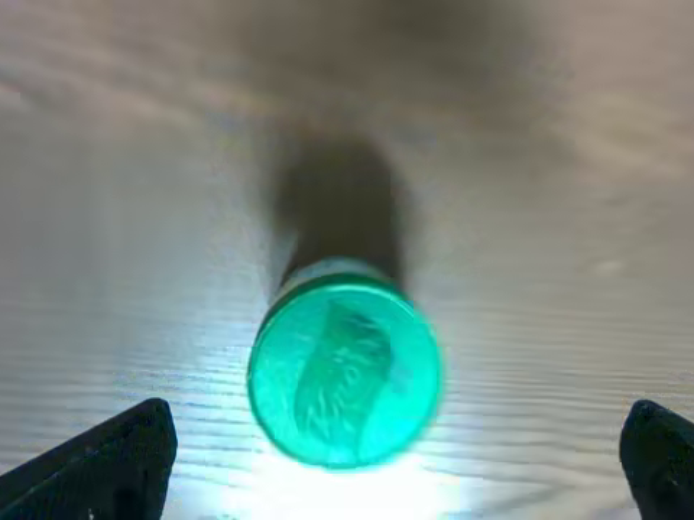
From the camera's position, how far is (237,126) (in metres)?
0.224

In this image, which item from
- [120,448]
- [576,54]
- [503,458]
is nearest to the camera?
[120,448]

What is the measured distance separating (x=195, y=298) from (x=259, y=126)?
0.087m

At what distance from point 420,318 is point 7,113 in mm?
201

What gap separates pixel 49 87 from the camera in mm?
218

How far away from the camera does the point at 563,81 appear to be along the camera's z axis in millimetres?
229

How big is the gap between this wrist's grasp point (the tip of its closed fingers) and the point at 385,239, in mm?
145

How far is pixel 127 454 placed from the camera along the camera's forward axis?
0.089 metres

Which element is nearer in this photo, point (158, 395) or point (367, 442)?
point (367, 442)

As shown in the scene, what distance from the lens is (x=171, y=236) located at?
227 millimetres

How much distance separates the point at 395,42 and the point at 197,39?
0.297ft

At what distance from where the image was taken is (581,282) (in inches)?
9.46

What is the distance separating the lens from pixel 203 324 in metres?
0.233

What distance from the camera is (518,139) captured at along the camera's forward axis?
231mm

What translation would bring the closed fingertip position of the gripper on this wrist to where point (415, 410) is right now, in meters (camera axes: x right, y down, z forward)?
(0.015, 0.017, 0.062)

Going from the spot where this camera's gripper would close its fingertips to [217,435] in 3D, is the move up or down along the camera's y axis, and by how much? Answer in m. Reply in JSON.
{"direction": "down", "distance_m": 0.053}

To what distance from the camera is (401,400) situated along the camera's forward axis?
6.15 inches

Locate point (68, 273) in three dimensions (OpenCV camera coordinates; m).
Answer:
(-0.126, 0.006, 0.227)

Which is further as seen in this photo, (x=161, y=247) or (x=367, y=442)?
(x=161, y=247)

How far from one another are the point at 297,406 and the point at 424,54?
171 mm

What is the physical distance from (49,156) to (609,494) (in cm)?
33.7

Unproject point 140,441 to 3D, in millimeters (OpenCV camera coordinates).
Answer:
(-39, 34, 93)

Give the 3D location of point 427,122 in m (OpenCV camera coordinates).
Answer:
(0.040, -0.068, 0.228)

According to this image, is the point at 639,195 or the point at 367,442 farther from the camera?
the point at 639,195

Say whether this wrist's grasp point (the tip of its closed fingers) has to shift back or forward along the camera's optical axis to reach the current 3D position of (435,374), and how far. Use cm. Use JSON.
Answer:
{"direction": "forward", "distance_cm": 6.1}

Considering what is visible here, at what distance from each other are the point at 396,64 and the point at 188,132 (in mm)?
102

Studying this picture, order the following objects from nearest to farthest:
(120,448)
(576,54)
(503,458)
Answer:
(120,448)
(576,54)
(503,458)
